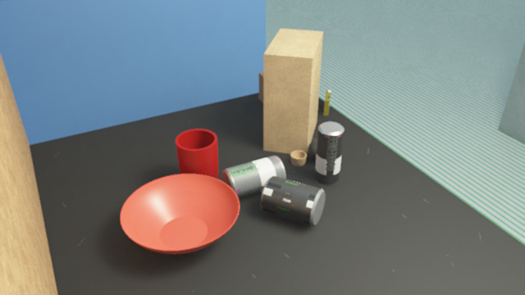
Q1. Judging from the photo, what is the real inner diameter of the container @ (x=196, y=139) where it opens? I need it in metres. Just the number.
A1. 0.076

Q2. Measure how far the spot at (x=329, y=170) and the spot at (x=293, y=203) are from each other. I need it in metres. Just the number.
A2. 0.153

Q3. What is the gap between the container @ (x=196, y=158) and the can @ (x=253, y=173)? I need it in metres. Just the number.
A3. 0.015

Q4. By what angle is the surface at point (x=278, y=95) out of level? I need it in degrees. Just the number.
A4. 90

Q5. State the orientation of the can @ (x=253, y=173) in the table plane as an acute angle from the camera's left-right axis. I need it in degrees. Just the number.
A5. 26

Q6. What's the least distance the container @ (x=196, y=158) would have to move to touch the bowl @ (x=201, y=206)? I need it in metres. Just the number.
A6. 0.008

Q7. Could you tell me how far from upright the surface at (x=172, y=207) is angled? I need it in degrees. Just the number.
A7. 54

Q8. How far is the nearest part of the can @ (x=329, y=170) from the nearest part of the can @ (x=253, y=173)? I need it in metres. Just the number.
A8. 0.073

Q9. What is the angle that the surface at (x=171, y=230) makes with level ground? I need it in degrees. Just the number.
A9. 0

